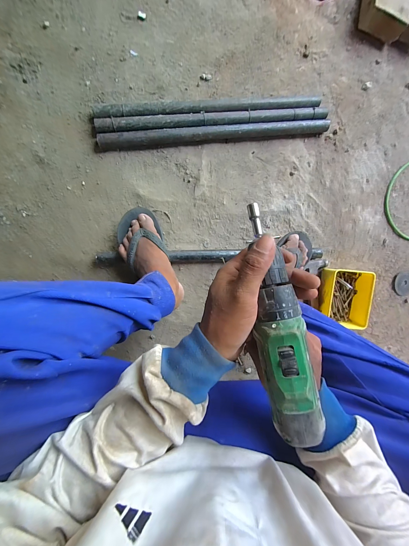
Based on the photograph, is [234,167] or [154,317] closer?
[154,317]

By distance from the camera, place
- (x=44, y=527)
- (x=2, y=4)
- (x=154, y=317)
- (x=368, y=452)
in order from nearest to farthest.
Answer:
1. (x=44, y=527)
2. (x=368, y=452)
3. (x=154, y=317)
4. (x=2, y=4)

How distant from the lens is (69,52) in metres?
0.53

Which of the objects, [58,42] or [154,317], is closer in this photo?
[154,317]

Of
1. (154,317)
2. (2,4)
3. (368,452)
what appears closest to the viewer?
(368,452)

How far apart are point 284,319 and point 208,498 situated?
0.539ft

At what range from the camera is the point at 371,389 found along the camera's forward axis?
0.34 meters

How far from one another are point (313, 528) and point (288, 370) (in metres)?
0.13

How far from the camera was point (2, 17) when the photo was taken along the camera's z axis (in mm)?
504

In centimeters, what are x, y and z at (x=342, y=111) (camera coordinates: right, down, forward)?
(38.7, -45.4, 63.7)

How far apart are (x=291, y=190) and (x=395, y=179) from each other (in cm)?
32.5

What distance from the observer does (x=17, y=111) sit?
20.53 inches

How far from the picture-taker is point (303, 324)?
21.3 cm

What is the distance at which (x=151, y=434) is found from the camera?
0.740 feet

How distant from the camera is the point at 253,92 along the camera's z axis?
1.977 ft

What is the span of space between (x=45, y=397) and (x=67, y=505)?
0.300 feet

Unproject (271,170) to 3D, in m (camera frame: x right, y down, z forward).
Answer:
(0.185, -0.285, 0.629)

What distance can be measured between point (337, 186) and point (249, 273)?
613 millimetres

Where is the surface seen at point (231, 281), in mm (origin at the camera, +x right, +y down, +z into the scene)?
(26, 8, 223)

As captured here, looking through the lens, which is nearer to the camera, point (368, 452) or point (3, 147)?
point (368, 452)

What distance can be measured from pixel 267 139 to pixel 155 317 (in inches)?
21.63

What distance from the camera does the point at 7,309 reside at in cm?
21.8

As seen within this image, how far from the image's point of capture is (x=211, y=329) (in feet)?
0.70
